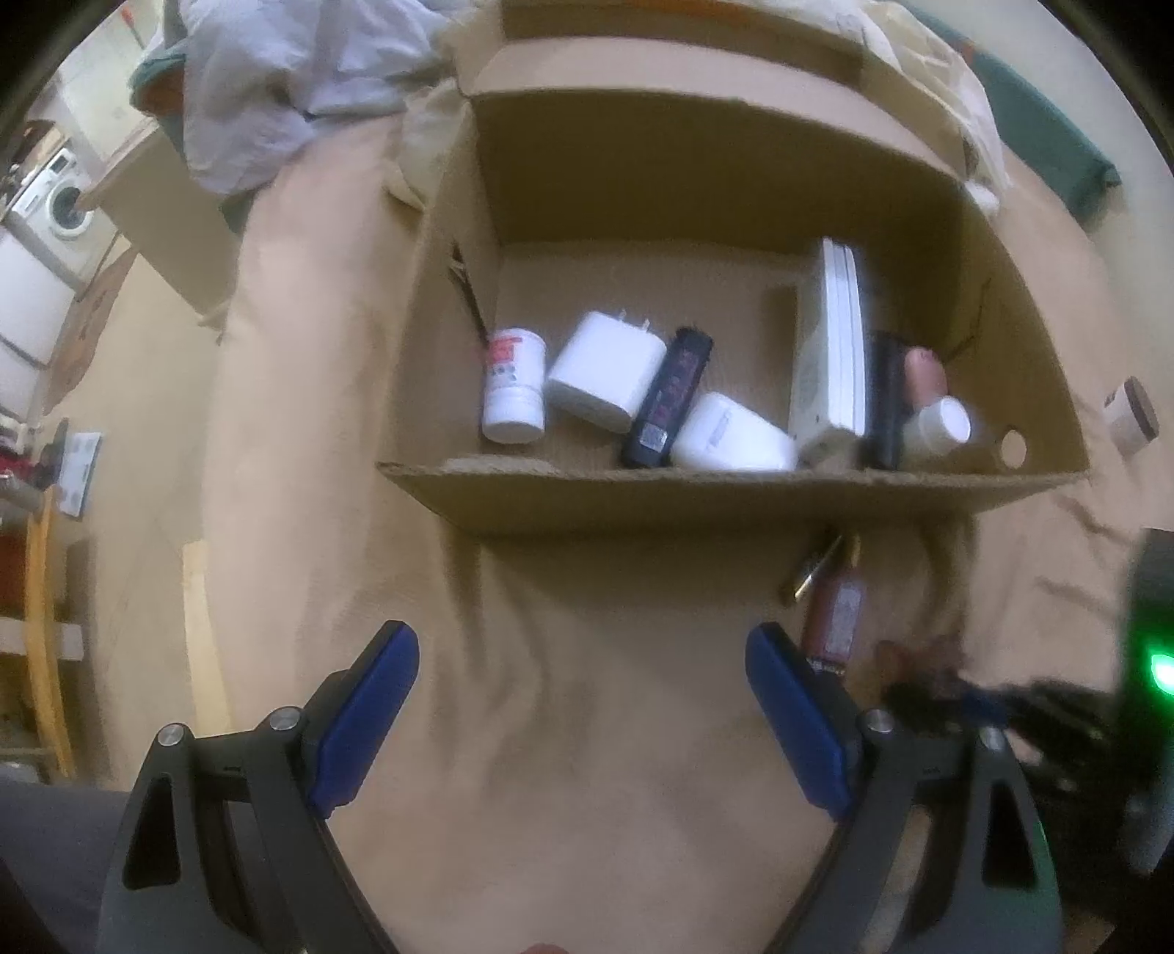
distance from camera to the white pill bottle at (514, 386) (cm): 18.2
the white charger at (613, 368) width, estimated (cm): 4.0
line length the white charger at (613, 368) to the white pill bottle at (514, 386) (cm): 4.2
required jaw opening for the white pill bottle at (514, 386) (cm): 2.5
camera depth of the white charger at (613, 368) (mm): 185
